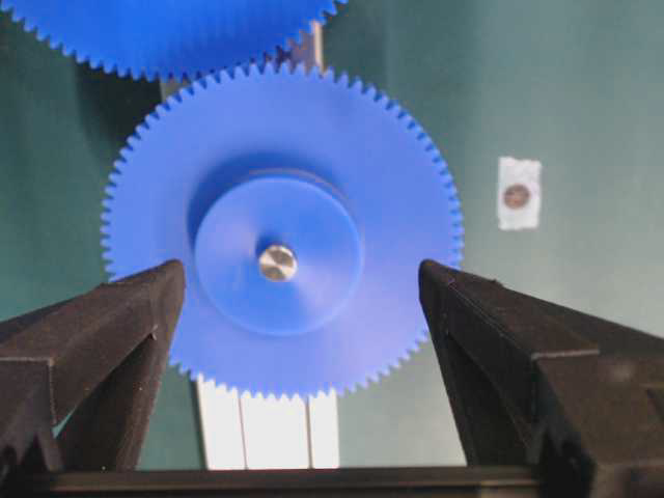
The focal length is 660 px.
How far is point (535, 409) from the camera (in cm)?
9.4
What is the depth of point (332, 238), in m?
0.217
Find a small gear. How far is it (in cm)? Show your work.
Location: (282, 231)
Edge pixels: (187, 87), (387, 373)
Span in pixels = √((387 - 187)² + (373 - 87)²) = 349 px
True span ≈ 12.3 cm
Depth = focal length · true span / span in pixels = 660 · 12.3 / 349 = 23.3 cm
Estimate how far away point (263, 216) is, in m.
0.214
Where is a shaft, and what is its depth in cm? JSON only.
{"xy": [277, 263], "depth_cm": 21.7}
